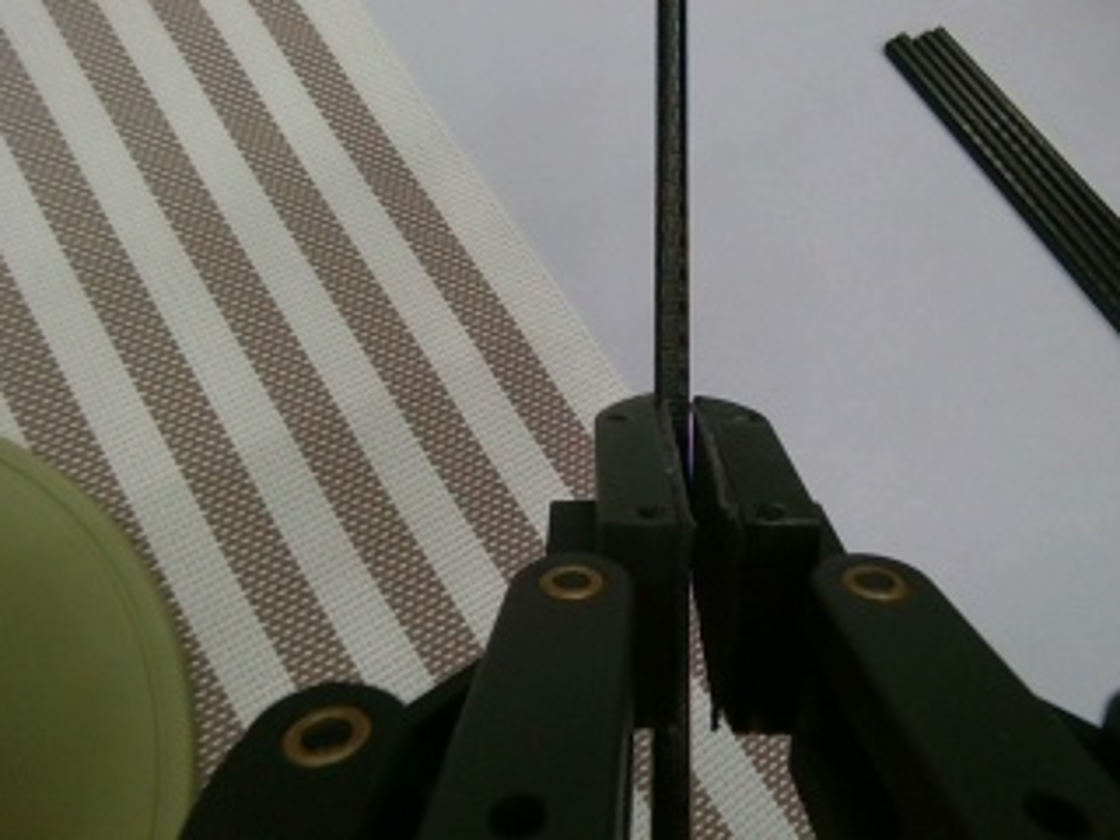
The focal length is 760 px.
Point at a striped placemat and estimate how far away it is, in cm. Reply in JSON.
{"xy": [208, 288], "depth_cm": 17.4}
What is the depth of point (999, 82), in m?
0.244
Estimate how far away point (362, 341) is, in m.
0.176
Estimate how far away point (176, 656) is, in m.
0.142
